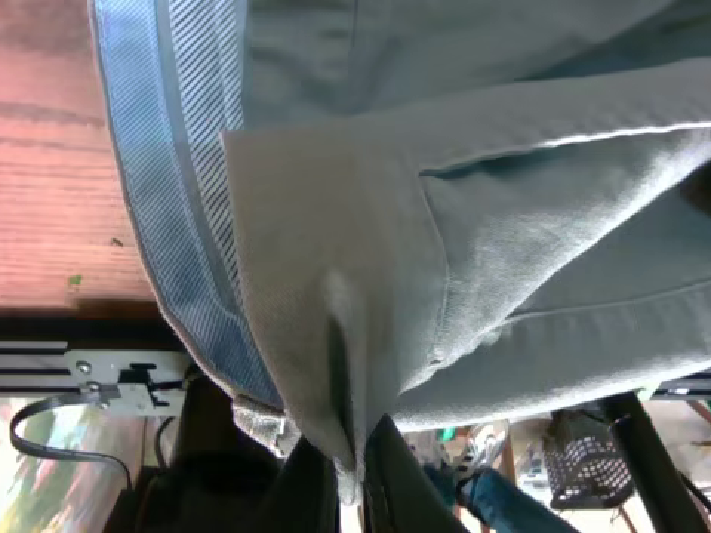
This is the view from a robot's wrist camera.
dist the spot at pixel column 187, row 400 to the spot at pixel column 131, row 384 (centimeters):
3.6
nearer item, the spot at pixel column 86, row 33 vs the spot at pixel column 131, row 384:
spot at pixel column 86, row 33
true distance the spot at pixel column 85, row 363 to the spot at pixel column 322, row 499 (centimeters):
26.9
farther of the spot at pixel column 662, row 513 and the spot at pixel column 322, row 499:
spot at pixel column 662, row 513
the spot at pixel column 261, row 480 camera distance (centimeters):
25.4
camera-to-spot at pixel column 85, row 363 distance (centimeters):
28.0
